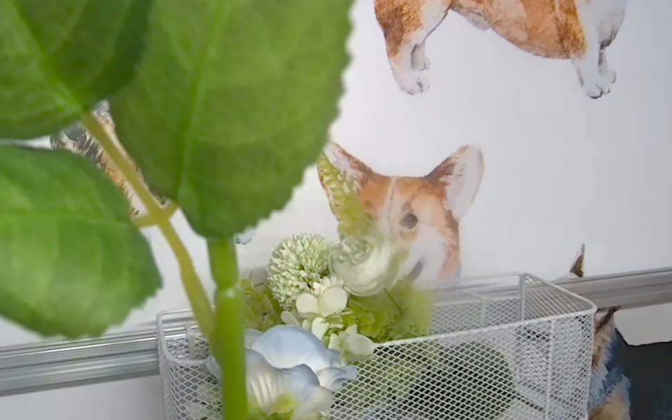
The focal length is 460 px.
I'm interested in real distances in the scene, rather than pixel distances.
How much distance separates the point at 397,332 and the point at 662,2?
0.549 metres

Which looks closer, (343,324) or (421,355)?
(343,324)

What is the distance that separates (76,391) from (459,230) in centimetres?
44.0

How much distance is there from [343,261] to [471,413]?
0.183 meters

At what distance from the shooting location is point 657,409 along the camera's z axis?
707 mm

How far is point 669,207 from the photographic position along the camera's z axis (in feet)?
2.275

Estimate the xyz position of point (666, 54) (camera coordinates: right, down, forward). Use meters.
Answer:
(0.388, -0.173, 0.678)

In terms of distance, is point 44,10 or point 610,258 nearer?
point 44,10

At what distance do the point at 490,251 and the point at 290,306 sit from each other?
0.318 meters

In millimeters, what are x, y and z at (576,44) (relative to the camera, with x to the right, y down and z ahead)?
(265, -175, 620)

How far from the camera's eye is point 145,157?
0.207 ft

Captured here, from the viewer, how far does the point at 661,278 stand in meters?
0.668

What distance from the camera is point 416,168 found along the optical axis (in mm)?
543

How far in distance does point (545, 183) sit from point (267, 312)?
396mm

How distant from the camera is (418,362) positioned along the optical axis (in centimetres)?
38.8

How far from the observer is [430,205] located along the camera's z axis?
551 mm

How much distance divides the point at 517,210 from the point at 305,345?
40.7 centimetres

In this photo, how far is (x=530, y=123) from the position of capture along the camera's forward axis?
0.600 meters

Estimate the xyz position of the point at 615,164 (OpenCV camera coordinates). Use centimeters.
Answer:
(32.8, -4.8, 65.4)

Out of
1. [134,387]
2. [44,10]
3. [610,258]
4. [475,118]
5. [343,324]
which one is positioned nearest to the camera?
[44,10]

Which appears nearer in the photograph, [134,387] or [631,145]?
[134,387]

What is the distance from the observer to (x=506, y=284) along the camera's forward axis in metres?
0.586

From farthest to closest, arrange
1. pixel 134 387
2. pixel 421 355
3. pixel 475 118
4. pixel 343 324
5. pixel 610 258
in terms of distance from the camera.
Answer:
pixel 610 258, pixel 475 118, pixel 134 387, pixel 421 355, pixel 343 324
